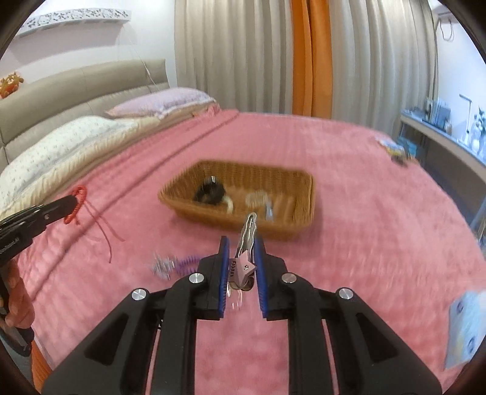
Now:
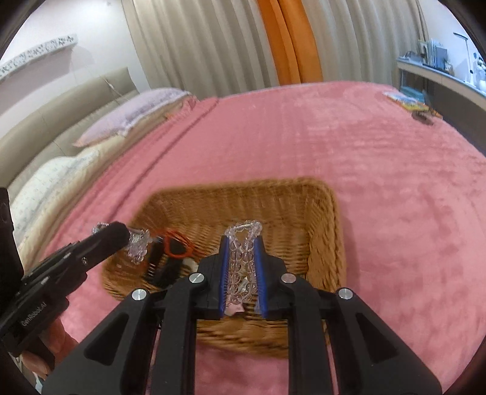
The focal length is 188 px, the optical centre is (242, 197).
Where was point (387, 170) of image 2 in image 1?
[353, 183]
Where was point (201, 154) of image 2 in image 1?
[226, 149]
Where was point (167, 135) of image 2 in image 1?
[195, 129]
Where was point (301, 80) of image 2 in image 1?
[311, 115]
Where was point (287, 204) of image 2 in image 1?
[287, 181]
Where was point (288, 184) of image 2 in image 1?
[289, 170]
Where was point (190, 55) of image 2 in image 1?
[221, 66]
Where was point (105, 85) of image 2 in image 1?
[143, 69]
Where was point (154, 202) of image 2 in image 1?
[200, 165]
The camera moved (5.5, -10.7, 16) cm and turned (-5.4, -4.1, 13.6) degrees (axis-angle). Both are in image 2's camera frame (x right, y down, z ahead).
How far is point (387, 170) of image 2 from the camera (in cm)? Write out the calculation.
Same point in image 1: (353, 183)
Lens distortion: too large to triangulate
Depth ≈ 26.0 cm
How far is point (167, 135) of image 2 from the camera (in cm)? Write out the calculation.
Same point in image 1: (195, 129)
Lens distortion: too large to triangulate
Depth ≈ 73.4 cm
